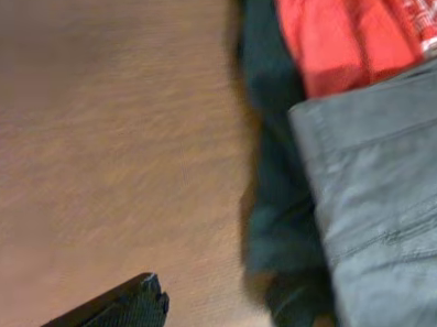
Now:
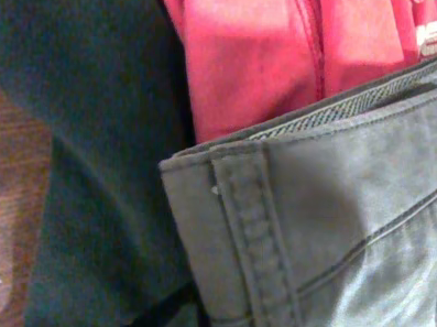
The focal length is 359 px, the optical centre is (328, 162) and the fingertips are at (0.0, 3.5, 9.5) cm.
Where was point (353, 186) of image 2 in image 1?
[366, 116]
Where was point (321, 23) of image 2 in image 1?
[363, 54]
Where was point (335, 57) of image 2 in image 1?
[372, 68]
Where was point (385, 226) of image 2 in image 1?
[390, 134]
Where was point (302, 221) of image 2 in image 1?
[345, 125]
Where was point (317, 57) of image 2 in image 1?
[364, 69]
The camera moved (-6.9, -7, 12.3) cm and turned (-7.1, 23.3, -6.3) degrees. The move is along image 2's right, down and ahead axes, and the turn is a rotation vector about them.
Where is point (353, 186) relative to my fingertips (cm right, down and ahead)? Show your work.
In image 1: (366, 116)
Lens distortion: small
With the camera's turn undone = (366, 116) rotated by (7.1, -23.3, 6.3) degrees = (224, 63)
Parallax in x = 224 - 353 = -129 px
Pixels from centre = 224 - 328 = -104 px
Depth = (focal length * move right - pixels from centre * move ahead) / parallax = (359 * (-6.9) - (-104) * 12.3) / (-129) = (-2477.1 - (-1279.2)) / (-129) = -1197.9 / (-129) = 9.3 cm
Right of the camera = (x - centre x) * depth / focal length = (353 - 328) * 9.3 / 359 = 0.6 cm
Down from the camera = (y - centre y) * depth / focal length = (186 - 162) * 9.3 / 359 = 0.6 cm
Offset = (right, down, depth) - fingertips = (0.6, 0.6, 9.3) - (0.0, 3.5, 9.5) = (0.6, -2.9, -0.2) cm
Would the fingertips close on that exact spot? no
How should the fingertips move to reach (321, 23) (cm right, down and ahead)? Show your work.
In image 1: (363, 54)
Lens distortion: small
With the camera's turn undone = (363, 54) rotated by (7.1, -23.3, 6.3) degrees = (227, -6)
Parallax in x = 227 - 321 = -94 px
Pixels from centre = 227 - 328 = -101 px
Depth = (focal length * move right - pixels from centre * move ahead) / parallax = (359 * (-6.9) - (-101) * 12.3) / (-94) = (-2477.1 - (-1242.3)) / (-94) = -1234.8 / (-94) = 13.1 cm
Right of the camera = (x - centre x) * depth / focal length = (321 - 328) * 13.1 / 359 = -0.3 cm
Down from the camera = (y - centre y) * depth / focal length = (23 - 162) * 13.1 / 359 = -5.1 cm
Offset = (right, down, depth) - fingertips = (-0.3, -5.1, 13.1) - (0.0, 3.5, 9.5) = (-0.3, -8.6, 3.6) cm
Would the fingertips close on that exact spot? no
